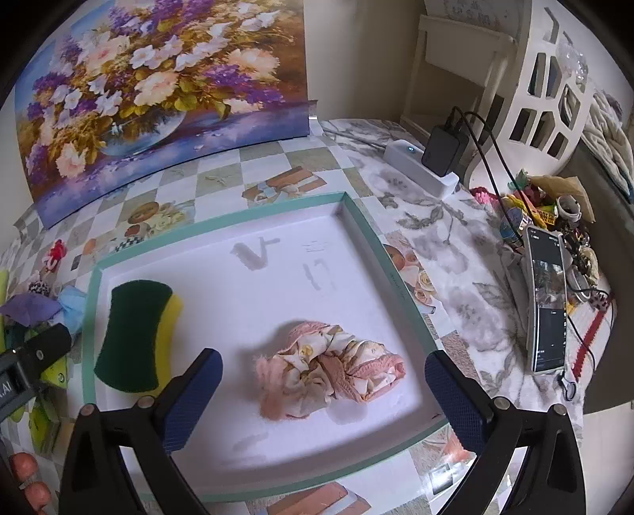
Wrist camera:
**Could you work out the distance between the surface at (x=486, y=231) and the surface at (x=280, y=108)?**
0.359 m

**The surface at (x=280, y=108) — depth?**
0.315 m

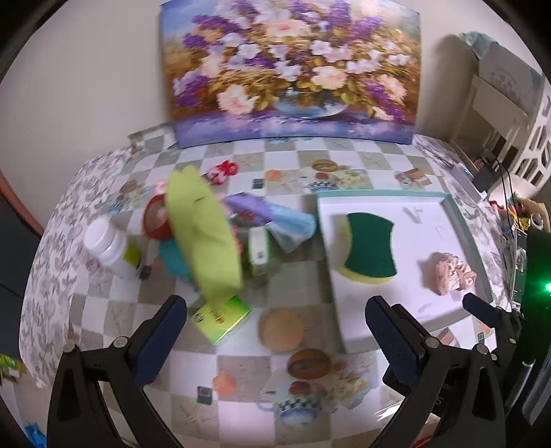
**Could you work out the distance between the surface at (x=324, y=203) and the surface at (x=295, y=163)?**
0.116 m

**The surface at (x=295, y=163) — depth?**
0.390 m

